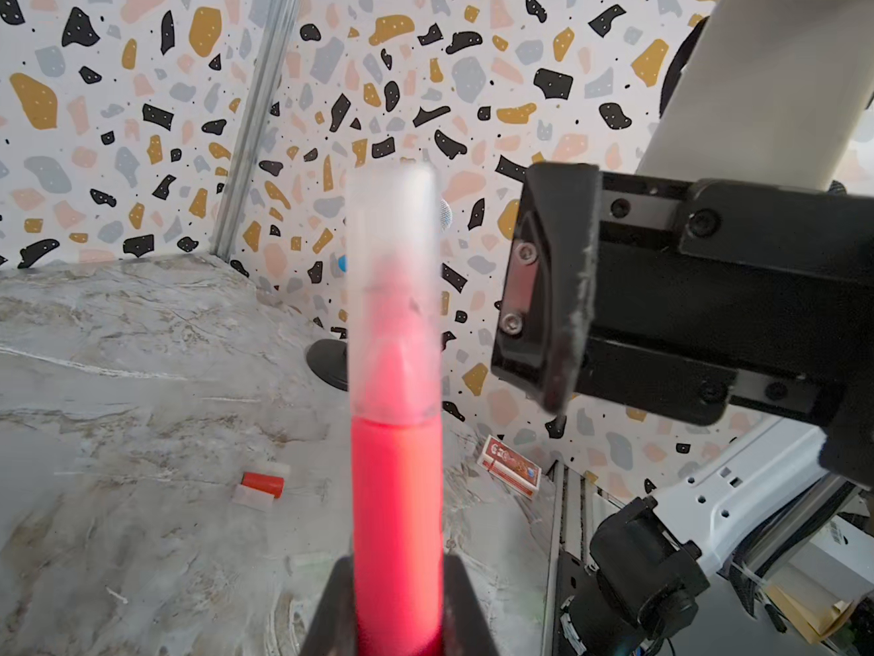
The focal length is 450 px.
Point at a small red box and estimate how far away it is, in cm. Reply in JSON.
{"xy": [511, 465], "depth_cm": 63.6}
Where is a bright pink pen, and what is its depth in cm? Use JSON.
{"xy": [397, 520], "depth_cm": 7.2}
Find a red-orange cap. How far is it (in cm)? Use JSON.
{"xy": [261, 483], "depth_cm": 42.0}
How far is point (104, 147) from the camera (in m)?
0.602
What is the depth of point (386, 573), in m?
0.072
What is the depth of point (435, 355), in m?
0.072
